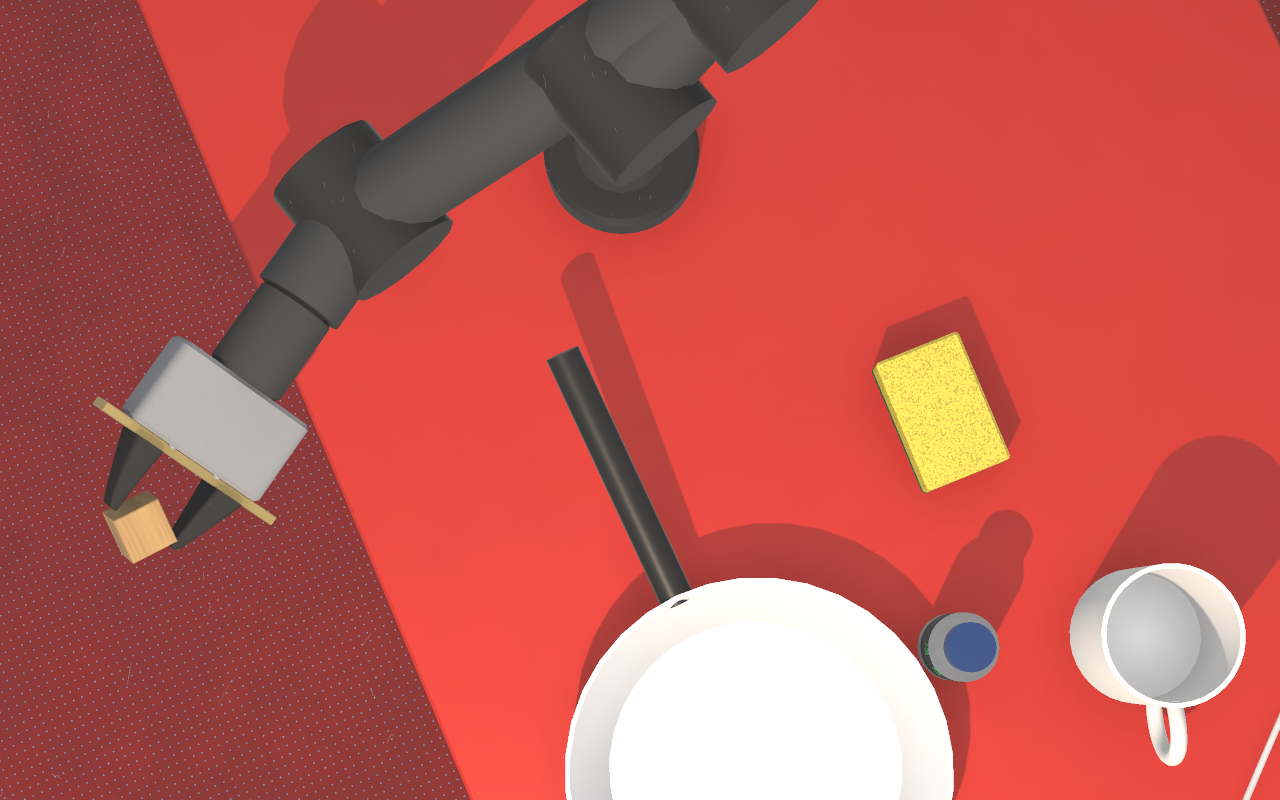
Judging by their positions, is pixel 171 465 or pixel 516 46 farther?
pixel 171 465

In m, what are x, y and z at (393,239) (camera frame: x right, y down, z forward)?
(-0.149, -0.097, 1.355)

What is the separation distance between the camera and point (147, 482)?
2129 mm

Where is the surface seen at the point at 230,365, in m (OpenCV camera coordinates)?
(-0.247, -0.021, 1.354)

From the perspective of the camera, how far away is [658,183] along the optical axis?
4.699 feet

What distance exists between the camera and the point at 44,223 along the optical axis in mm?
2156

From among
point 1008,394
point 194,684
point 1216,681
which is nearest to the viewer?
point 1216,681

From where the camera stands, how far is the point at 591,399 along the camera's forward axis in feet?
4.54

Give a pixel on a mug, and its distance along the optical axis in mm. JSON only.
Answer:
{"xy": [1159, 643], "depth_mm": 1432}

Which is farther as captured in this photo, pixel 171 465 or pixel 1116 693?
pixel 171 465

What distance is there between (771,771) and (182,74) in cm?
59.4

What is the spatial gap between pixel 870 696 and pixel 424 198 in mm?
423

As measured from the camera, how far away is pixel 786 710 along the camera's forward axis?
1427 mm

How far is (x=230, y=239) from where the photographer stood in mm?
2154

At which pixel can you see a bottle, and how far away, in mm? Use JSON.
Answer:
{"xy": [958, 647], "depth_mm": 1347}

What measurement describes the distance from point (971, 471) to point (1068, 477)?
0.241 feet

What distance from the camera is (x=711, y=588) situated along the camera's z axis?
139.5 cm

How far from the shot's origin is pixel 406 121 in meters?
1.47

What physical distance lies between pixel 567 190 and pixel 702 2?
0.26 metres
